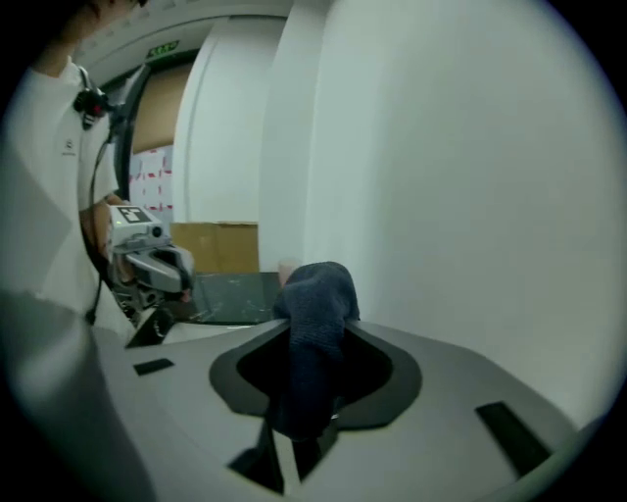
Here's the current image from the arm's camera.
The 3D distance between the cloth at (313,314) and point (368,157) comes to 9.6 in.
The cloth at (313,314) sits 3.5 in from the camera.
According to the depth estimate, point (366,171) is 8.7 in from the camera.
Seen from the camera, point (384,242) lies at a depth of 7.5 in.
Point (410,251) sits 5.8 in from the camera.
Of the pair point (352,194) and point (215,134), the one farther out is point (215,134).
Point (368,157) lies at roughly 8.4 in from the camera.
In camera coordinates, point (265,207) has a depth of 22.7 in.
